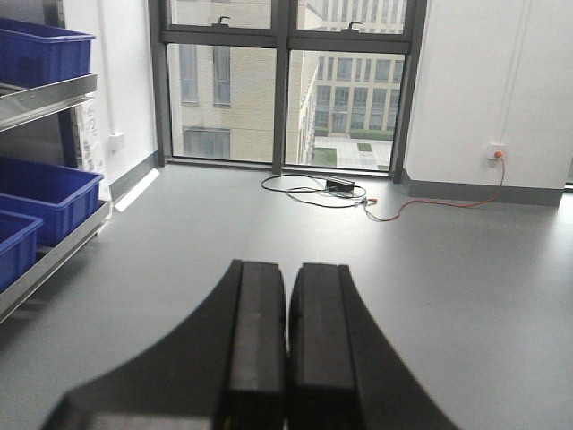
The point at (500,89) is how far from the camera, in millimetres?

2590 millimetres

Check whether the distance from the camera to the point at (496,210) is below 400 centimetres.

Yep

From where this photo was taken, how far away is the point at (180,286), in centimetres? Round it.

176 centimetres

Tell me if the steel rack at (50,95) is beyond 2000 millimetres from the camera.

Nope

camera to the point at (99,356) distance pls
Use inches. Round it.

54 inches

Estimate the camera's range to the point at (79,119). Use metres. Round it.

1.93 metres

